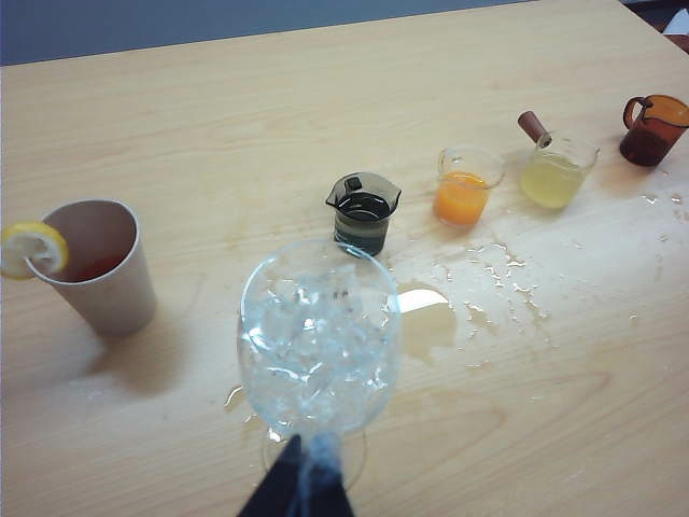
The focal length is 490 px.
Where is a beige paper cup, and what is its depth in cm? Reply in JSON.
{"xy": [103, 282], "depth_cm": 32.6}
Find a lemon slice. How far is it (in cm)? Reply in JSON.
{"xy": [34, 241], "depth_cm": 32.6}
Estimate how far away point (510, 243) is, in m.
0.489
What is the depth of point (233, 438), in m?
0.356
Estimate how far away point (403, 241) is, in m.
0.480
